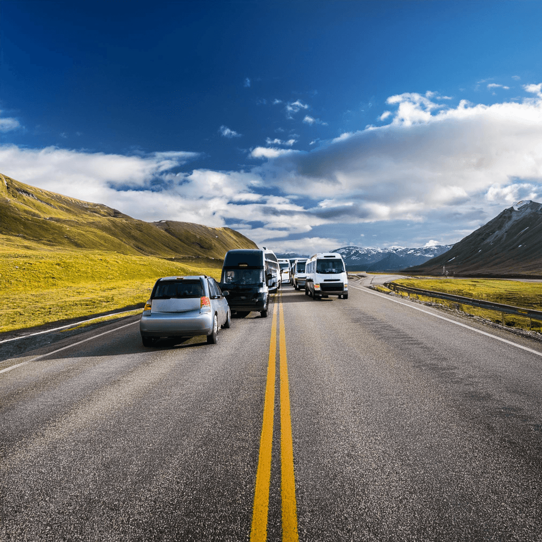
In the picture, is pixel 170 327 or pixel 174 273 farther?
pixel 174 273

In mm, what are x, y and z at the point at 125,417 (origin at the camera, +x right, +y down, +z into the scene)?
(-1890, 1910, 4340)

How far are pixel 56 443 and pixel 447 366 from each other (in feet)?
20.6

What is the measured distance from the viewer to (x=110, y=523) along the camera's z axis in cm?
251

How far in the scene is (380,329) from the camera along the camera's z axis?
1028 cm

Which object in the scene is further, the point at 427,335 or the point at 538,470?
the point at 427,335

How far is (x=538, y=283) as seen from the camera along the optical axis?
43.7m

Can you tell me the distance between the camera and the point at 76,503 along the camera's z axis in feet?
8.97

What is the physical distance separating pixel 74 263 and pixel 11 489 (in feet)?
157

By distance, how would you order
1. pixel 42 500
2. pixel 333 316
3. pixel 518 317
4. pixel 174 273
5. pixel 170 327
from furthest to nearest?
pixel 174 273 > pixel 518 317 > pixel 333 316 > pixel 170 327 > pixel 42 500

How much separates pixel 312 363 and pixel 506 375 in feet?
10.9

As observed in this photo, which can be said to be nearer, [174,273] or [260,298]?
[260,298]

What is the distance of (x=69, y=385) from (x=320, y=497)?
4.87 m

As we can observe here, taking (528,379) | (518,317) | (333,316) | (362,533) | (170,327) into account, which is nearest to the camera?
(362,533)

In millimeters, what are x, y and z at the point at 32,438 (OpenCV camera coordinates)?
(-2752, 1930, 3848)

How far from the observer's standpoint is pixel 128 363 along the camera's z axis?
714 cm

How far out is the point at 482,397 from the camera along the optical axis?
15.6ft

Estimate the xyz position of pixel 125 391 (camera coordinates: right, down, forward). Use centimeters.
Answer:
(-232, 193, 533)

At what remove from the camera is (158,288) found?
8.73 m

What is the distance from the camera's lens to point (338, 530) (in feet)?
7.79

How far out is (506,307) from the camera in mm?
11289

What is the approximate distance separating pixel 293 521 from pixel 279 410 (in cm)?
196

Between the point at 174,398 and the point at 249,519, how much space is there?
9.27ft
